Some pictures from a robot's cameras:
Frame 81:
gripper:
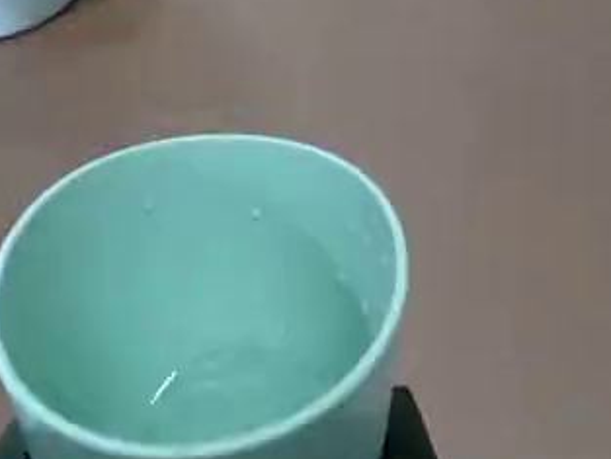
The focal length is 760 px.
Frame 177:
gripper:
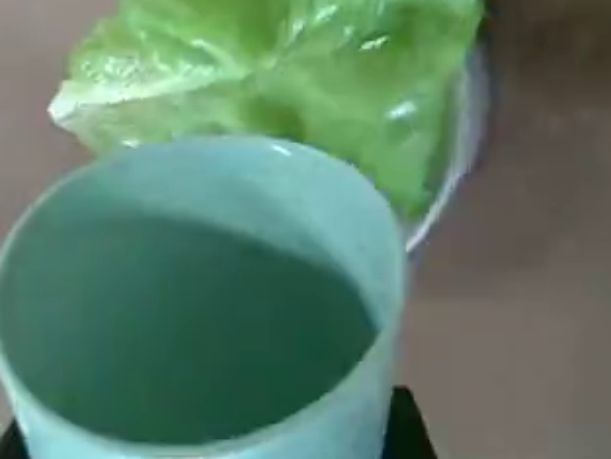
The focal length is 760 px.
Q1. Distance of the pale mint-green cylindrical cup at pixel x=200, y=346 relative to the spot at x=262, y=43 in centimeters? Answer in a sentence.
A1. Going straight from the spot at x=262, y=43 to the pale mint-green cylindrical cup at pixel x=200, y=346 covers 10.5 cm.

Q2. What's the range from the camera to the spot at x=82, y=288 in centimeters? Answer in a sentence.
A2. The spot at x=82, y=288 lies at roughly 14.1 cm from the camera.

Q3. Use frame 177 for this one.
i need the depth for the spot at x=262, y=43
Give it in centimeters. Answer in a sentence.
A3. Relative to the camera, the spot at x=262, y=43 sits at a depth of 22.7 cm.

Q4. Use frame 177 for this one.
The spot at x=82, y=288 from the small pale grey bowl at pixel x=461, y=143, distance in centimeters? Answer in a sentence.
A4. Measured in 3D, the distance from the spot at x=82, y=288 to the small pale grey bowl at pixel x=461, y=143 is 11.1 cm.

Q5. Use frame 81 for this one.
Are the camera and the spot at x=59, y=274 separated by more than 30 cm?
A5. no

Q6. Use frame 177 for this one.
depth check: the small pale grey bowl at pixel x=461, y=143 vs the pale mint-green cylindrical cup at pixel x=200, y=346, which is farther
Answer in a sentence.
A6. Of the small pale grey bowl at pixel x=461, y=143 and the pale mint-green cylindrical cup at pixel x=200, y=346, the more distant from the viewpoint is the small pale grey bowl.

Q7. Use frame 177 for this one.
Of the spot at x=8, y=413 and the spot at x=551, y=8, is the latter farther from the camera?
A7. no

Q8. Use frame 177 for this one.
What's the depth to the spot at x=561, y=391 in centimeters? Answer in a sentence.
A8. The depth of the spot at x=561, y=391 is 25.5 cm.

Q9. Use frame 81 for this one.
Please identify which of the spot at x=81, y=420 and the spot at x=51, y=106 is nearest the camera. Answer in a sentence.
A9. From the camera's viewpoint, the closer of the spot at x=81, y=420 and the spot at x=51, y=106 is the spot at x=81, y=420.

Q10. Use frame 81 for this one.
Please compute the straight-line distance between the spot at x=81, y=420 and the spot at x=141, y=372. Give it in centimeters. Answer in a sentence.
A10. The spot at x=81, y=420 and the spot at x=141, y=372 sit about 1.9 cm from each other.

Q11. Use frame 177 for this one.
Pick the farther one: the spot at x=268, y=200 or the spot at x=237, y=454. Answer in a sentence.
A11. Comparing the spot at x=237, y=454 and the spot at x=268, y=200, the more distant object is the spot at x=268, y=200.

